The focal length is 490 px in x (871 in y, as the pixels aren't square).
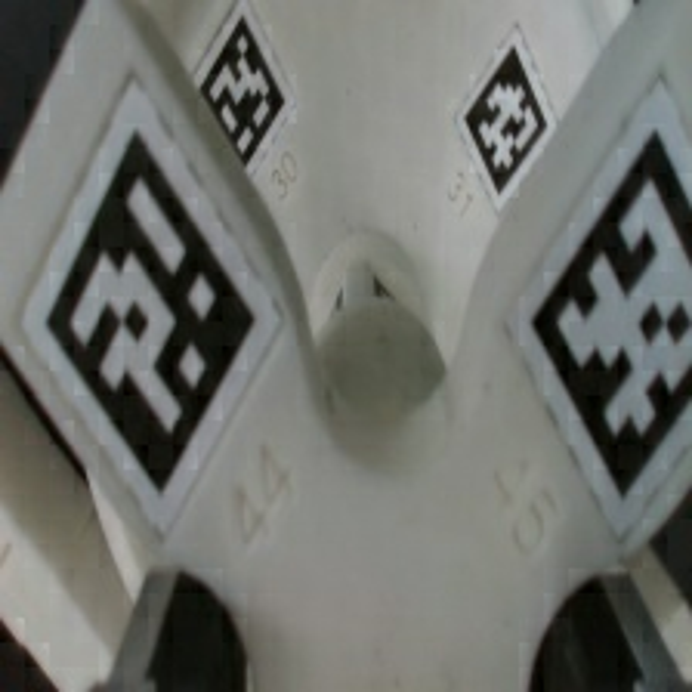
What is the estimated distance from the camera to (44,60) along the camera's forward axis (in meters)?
0.17

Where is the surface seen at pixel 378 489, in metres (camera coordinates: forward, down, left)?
(0.067, 0.012, -0.004)

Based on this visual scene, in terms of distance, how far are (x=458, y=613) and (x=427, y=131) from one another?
4.52 inches

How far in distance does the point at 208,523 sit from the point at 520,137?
13.7cm

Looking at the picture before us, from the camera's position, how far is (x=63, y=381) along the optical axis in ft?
0.20

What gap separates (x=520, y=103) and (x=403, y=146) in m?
0.04

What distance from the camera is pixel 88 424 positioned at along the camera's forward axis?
0.209 ft

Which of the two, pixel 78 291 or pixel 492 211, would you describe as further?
pixel 492 211

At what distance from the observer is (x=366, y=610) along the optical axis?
7.1cm

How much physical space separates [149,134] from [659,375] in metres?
0.07

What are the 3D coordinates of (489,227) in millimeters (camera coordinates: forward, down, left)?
(172, -22, -49)

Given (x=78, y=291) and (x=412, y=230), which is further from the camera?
(x=412, y=230)

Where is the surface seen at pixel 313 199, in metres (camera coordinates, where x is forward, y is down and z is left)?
(0.170, -0.028, 0.013)

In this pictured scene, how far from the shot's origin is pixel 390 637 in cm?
7.2

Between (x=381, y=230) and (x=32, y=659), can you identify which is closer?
(x=381, y=230)

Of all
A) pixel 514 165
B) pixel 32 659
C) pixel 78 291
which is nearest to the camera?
pixel 78 291

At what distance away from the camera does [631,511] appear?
0.07 meters

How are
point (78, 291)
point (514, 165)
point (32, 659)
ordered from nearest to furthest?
point (78, 291) → point (514, 165) → point (32, 659)

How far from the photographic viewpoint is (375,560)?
69 mm

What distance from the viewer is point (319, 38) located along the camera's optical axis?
0.16m

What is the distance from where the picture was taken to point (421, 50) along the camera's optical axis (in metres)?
0.16
